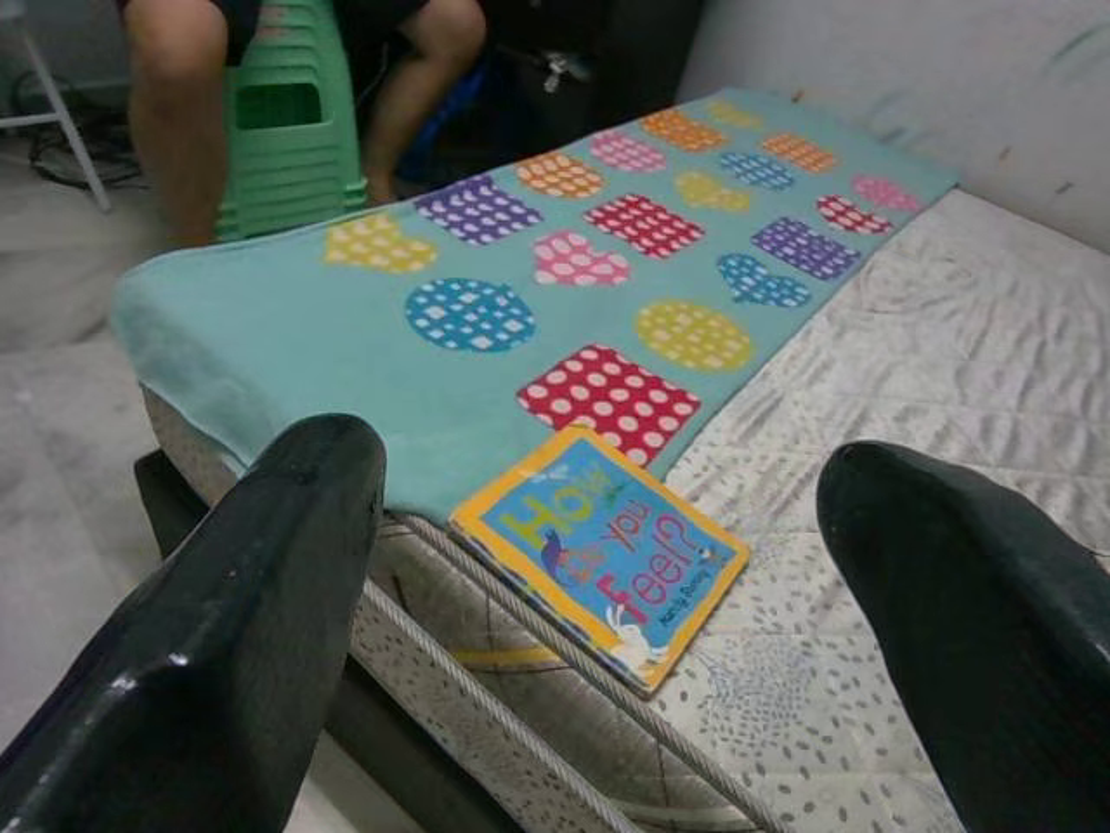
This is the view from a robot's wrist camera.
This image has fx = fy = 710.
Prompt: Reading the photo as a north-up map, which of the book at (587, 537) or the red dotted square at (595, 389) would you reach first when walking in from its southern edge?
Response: the book

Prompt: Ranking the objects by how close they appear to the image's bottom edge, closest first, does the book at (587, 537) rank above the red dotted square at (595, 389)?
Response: yes

